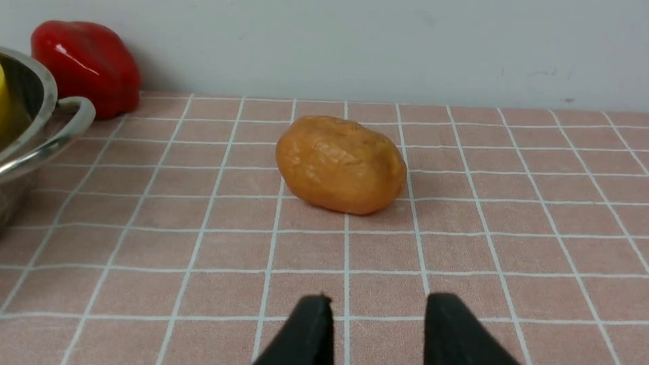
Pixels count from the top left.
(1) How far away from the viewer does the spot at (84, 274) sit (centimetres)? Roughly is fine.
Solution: 35
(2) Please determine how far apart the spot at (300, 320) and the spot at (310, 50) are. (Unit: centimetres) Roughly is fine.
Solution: 42
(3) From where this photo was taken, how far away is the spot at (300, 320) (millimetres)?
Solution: 104
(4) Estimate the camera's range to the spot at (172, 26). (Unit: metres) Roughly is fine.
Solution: 0.50
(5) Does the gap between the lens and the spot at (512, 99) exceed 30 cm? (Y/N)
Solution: Y
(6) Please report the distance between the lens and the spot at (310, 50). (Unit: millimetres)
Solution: 505
